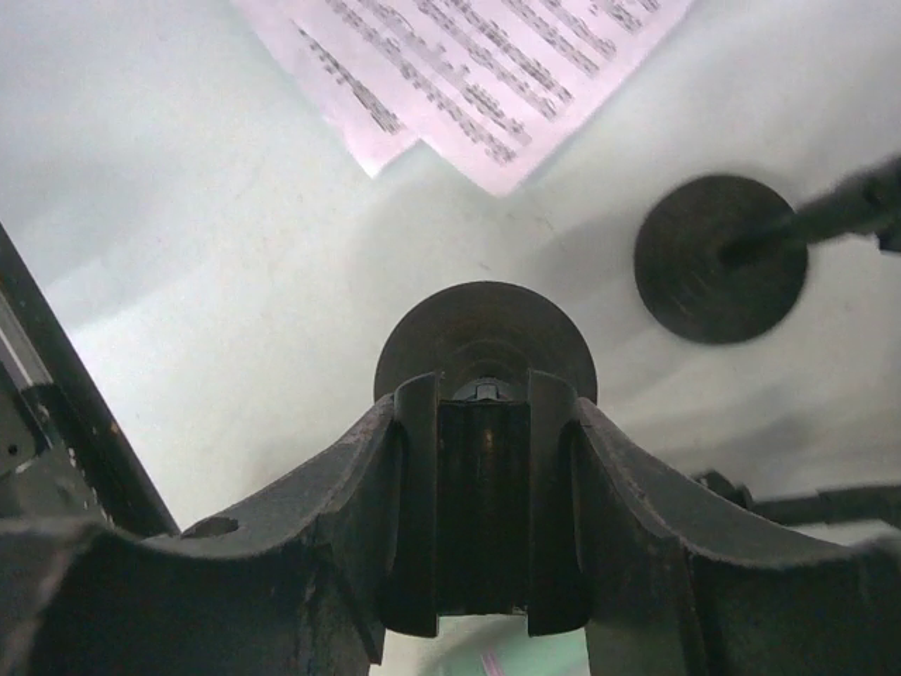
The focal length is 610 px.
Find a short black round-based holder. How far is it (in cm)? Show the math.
Location: (718, 303)
Endpoints: (690, 181), (748, 340)
Apparent size = √((748 − 690)² + (340 − 181)²) = 169 px
Physical size ≈ 10.9 cm
Distance = focal length × physical size / apparent size = 610 × 10.9 / 169 = 39.3 cm
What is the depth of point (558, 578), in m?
0.117
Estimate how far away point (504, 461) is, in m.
0.128
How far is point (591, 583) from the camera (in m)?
0.116
